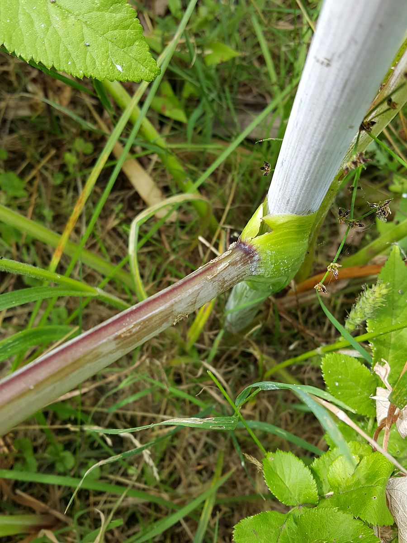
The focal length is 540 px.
object width the green leaflet at x=364, y=491: 3.3 cm.
dist the narrow grass leaf at x=182, y=421 to the green leaflet at x=364, y=491: 9.9 cm.
